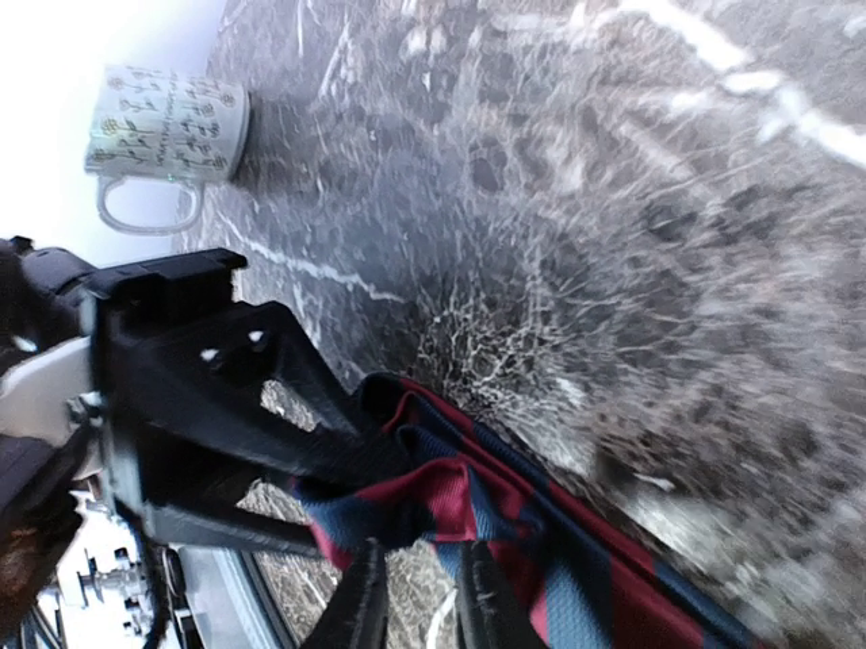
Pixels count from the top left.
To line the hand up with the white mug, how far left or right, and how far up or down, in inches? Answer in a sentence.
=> You'd go 6.9in to the left and 3.7in up.
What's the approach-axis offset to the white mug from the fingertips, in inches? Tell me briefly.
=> Approximately 9.4in.
